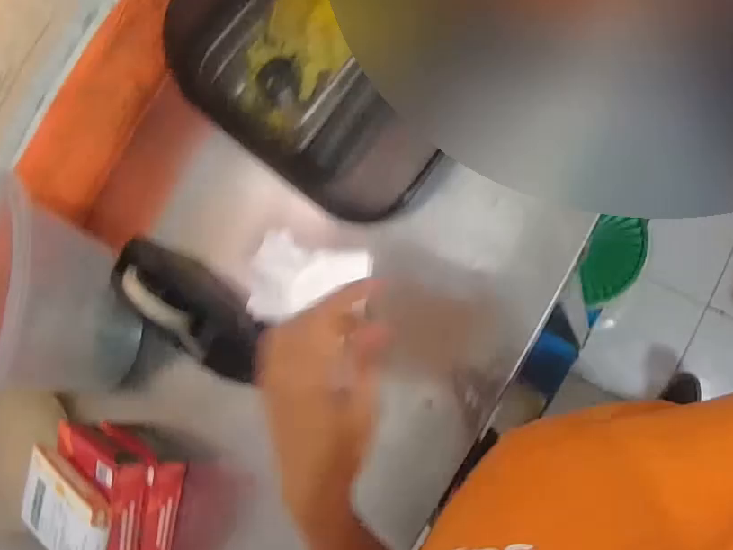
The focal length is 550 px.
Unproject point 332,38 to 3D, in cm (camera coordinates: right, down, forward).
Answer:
(-5.4, -28.4, 64.0)

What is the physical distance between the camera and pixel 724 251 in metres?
1.123

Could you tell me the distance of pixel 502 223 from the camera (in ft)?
1.795

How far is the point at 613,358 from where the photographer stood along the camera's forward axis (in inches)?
47.08

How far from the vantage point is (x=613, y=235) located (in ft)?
2.996

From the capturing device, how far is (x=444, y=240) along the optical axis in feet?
1.854

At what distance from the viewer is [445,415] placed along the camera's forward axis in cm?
53.0

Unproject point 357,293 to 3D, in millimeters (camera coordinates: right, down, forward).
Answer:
(-6, 11, 337)

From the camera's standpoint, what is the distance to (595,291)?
3.077 feet

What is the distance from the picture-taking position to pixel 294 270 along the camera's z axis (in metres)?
0.592

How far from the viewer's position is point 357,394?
315 mm

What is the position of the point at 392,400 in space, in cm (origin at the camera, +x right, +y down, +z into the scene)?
(2.1, 12.5, 54.8)
